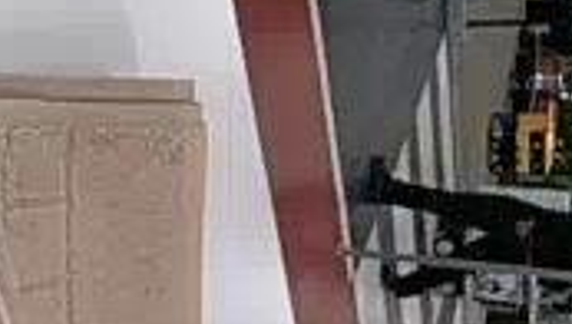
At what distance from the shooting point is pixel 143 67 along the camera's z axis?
0.37m

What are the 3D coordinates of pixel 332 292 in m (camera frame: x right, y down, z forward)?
(0.215, 0.647, 3.649)

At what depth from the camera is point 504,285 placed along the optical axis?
20.712 ft

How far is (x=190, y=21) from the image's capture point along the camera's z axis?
0.42 m

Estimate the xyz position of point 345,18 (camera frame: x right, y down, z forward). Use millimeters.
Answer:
(290, -733, 3695)

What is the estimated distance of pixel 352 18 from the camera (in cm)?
382.8

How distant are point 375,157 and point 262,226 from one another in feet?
12.81

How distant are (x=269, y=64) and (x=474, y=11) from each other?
497.9 cm

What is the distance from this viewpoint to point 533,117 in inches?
364.64

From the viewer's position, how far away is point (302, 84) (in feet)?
10.16

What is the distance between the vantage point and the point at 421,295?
233.56 inches

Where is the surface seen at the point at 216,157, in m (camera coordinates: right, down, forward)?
(-0.045, -0.003, 0.456)

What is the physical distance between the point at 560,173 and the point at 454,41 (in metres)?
4.43

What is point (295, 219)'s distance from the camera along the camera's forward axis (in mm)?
3069

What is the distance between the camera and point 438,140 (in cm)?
644.7
